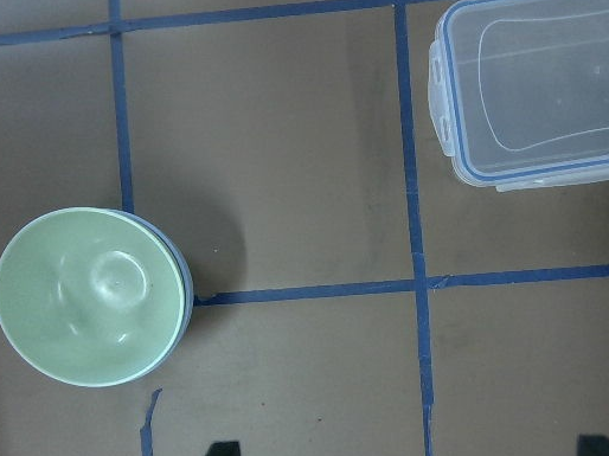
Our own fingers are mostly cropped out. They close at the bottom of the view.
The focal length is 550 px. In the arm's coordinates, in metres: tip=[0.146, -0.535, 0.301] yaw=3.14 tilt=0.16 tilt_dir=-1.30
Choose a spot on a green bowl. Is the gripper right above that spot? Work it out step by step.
Green bowl: pixel (93, 284)
Going straight down, the gripper lands at: (396, 334)
Offset right in the image: about -0.254 m
Offset up in the image: about 0.049 m
Image right, in the arm's axes = (cos(yaw), sin(yaw)) = (cos(3.14), sin(3.14)) = (-1.000, 0.002)
Image up, in the arm's axes = (-sin(yaw), cos(yaw)) = (-0.002, -1.000)
Move = offset right * image right + offset up * image up = -0.254 * (-1.000, 0.002) + 0.049 * (-0.002, -1.000) = (0.254, -0.050) m
Target = tip + move = (0.146, -0.535) + (0.254, -0.050) = (0.400, -0.585) m
Distance to move = sqrt(0.254^2 + (-0.050)^2) = 0.259 m
Lined up (within 0.02 m)? 0.259 >= 0.02, so no
